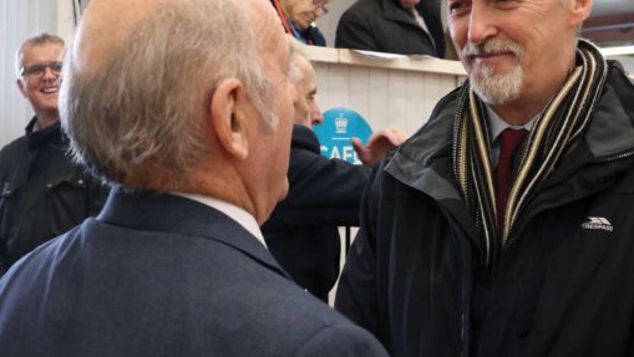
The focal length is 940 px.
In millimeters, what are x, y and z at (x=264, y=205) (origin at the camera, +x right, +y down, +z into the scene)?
(-59, 31, 1060)

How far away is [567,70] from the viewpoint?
1.67 meters

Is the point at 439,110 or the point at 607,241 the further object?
the point at 439,110

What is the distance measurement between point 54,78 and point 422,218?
217cm

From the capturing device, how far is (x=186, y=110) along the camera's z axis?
950mm

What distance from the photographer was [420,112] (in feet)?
14.3

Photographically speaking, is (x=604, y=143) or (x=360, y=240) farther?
(x=360, y=240)

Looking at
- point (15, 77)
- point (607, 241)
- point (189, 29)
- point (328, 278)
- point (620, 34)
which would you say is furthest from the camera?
point (620, 34)

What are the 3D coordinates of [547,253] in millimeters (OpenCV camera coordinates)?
(378, 122, 1513)

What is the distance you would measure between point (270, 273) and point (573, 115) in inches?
32.2

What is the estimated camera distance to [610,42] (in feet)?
59.0

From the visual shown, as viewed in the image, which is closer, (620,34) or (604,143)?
(604,143)

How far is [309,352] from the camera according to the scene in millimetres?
836

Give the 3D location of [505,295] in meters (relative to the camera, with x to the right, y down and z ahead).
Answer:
(0.31, 0.19, 1.51)

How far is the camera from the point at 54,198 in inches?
136

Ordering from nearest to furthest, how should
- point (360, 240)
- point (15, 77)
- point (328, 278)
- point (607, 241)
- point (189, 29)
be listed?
point (189, 29) < point (607, 241) < point (360, 240) < point (328, 278) < point (15, 77)

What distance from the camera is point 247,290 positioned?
2.94ft

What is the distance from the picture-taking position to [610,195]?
4.92 feet

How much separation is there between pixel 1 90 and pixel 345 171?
1991 mm

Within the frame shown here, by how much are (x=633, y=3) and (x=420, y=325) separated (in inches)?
597

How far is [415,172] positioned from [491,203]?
0.48 ft

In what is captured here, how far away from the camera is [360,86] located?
4128 millimetres

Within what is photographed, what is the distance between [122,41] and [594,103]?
3.04ft
